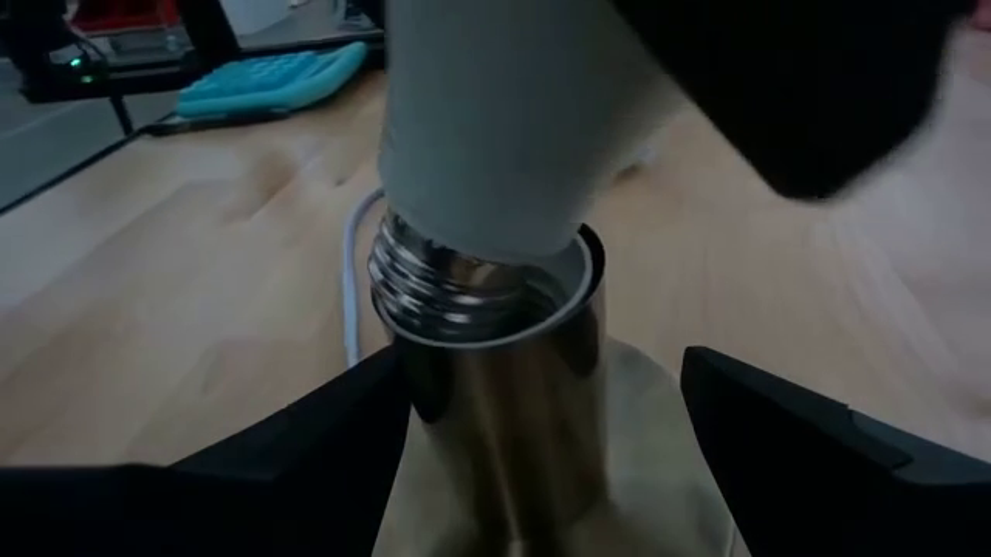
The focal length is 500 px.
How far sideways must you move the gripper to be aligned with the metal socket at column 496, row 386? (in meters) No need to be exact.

left 0.01 metres

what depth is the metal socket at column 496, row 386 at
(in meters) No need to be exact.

0.09 metres

